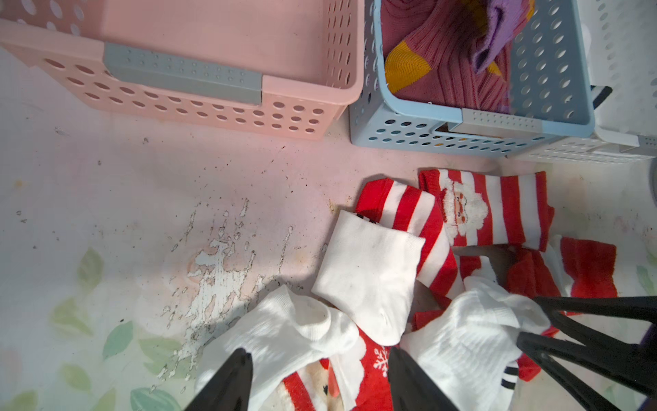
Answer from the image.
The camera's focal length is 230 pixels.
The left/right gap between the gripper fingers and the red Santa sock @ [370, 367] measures 4.1 cm to the right.
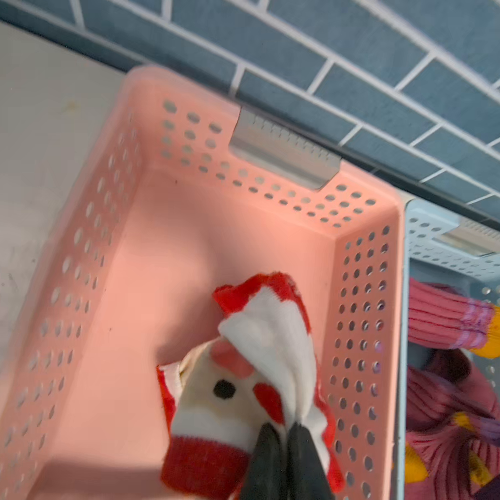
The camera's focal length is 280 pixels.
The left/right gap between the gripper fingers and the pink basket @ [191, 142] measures 6.4 cm to the left.
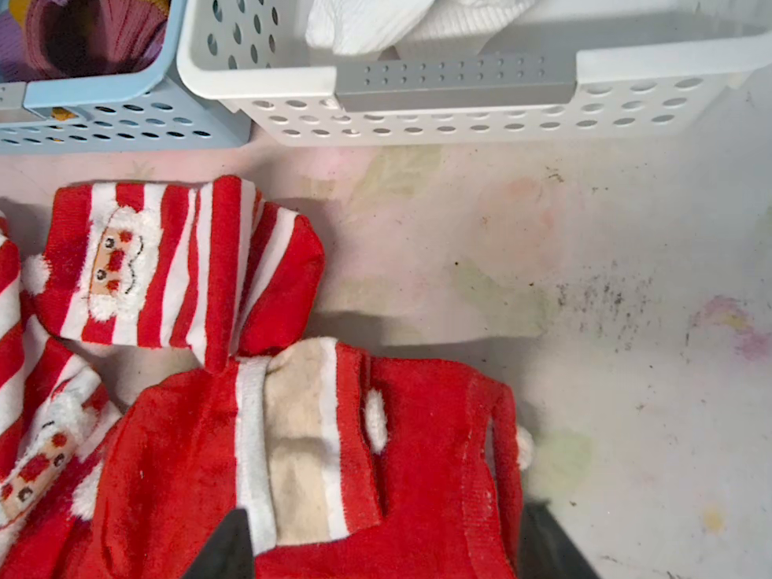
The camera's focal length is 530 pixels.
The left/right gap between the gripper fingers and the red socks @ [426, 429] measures 2.2 cm to the right.
